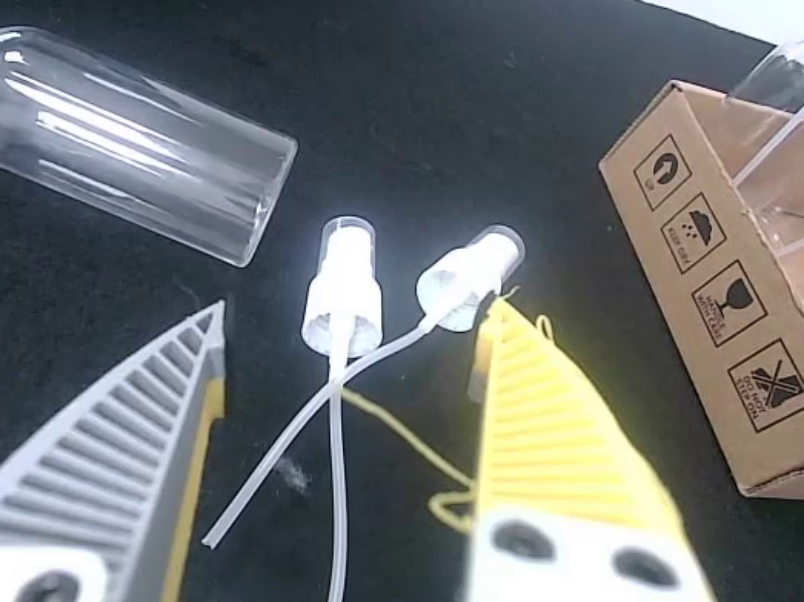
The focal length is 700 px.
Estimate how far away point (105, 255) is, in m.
0.216
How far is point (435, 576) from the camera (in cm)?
18.6
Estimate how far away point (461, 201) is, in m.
0.284
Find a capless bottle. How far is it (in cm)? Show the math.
Pixel: (100, 143)
Edges: (59, 193), (115, 61)
Span in the image = sqrt((115 - 59)^2 + (193 - 61)^2) = 143 px
Physical span: about 4.5 cm
Distance = focal length * physical span / span in the image = 700 * 4.5 / 143 = 22.0 cm
